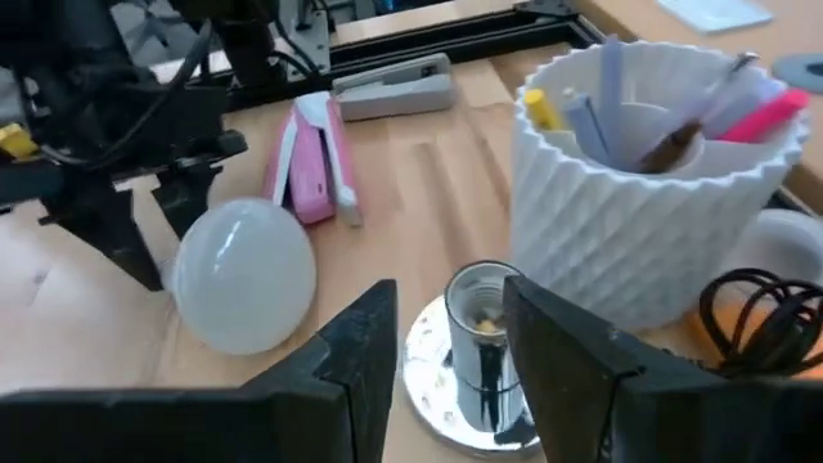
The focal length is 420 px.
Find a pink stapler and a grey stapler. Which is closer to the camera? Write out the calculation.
Pink stapler: pixel (310, 165), depth ≈ 34.9 cm
Grey stapler: pixel (406, 88), depth ≈ 41.9 cm
Comparison: 34.9 < 41.9
Answer: pink stapler
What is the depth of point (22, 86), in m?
0.25
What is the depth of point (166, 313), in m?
0.30
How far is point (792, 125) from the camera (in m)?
0.17
